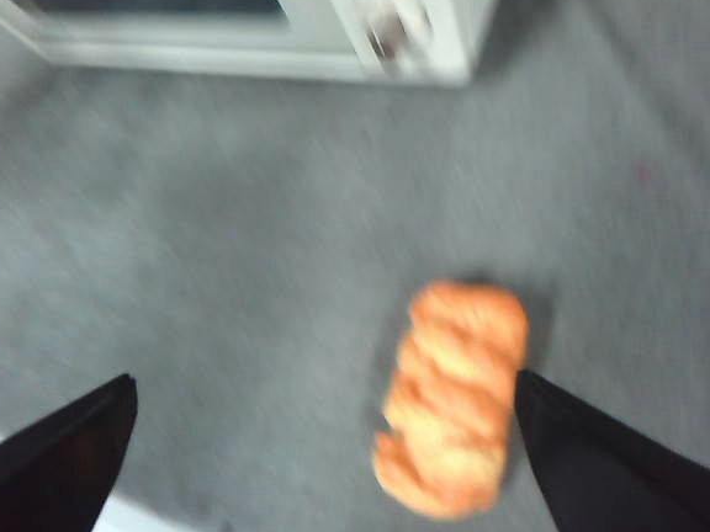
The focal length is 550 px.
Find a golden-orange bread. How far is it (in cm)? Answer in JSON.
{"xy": [454, 398], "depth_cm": 25.5}
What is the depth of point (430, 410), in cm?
25.7
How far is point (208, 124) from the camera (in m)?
0.404
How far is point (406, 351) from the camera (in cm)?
28.1
